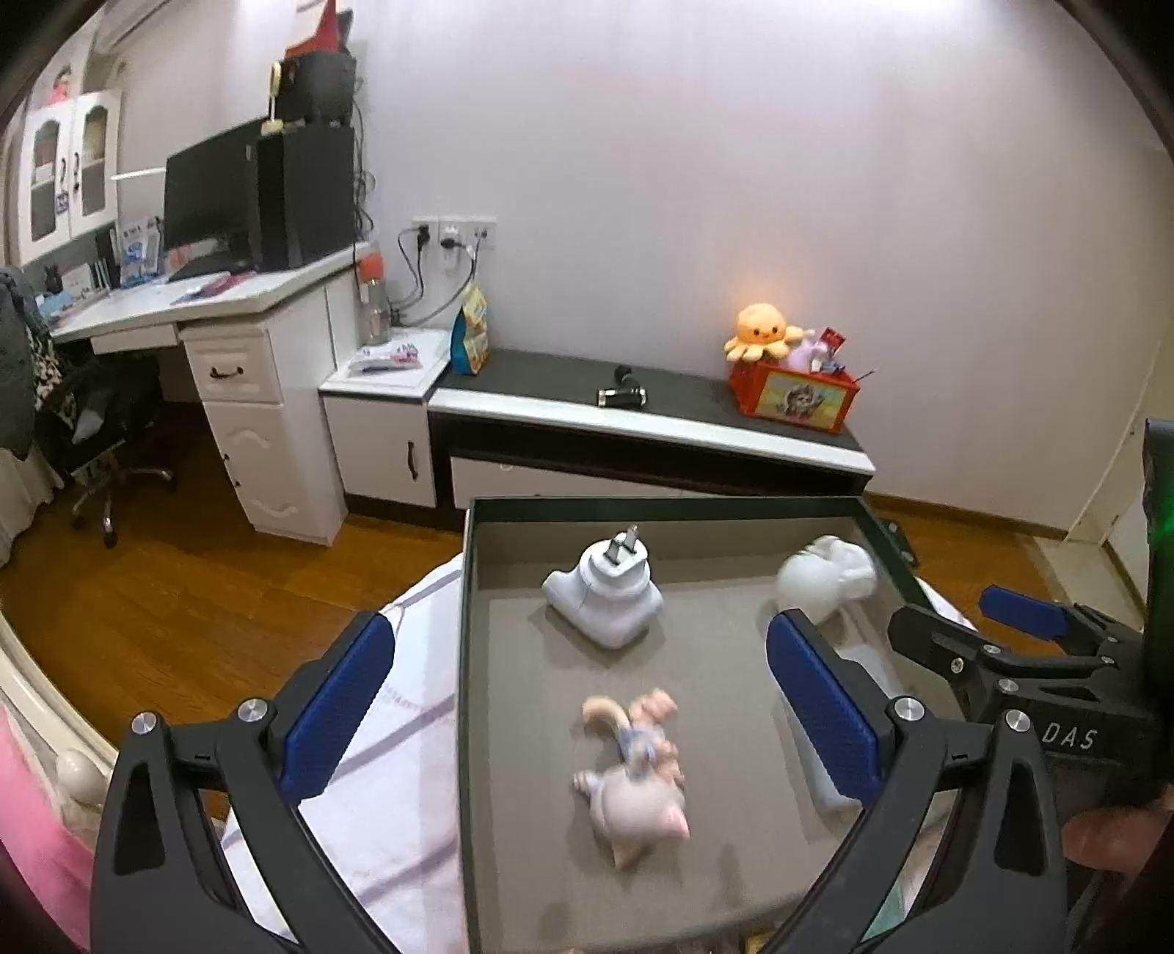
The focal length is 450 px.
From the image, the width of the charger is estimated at fifty-four millimetres.
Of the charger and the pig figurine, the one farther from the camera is the charger.
